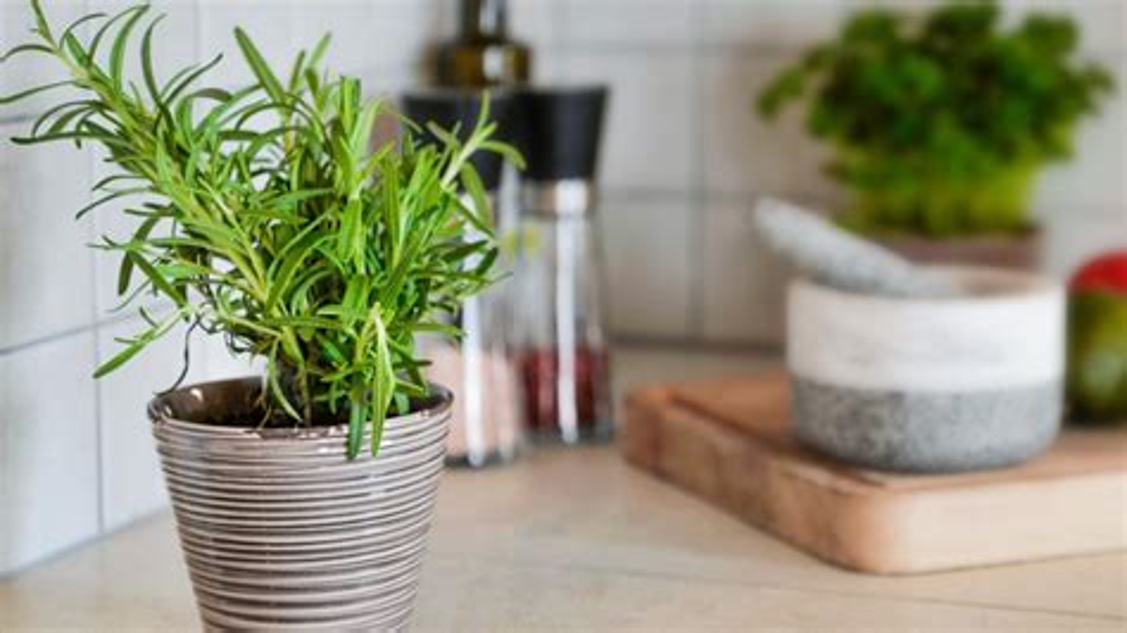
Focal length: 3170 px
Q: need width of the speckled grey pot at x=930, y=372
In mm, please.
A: 133 millimetres.
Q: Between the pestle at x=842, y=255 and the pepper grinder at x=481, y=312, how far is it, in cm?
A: 23.1 centimetres.
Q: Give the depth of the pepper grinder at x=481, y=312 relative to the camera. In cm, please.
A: 171.2 centimetres.
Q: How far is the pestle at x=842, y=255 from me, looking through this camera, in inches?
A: 61.9 inches.
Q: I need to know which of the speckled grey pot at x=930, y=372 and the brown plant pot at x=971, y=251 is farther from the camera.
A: The brown plant pot.
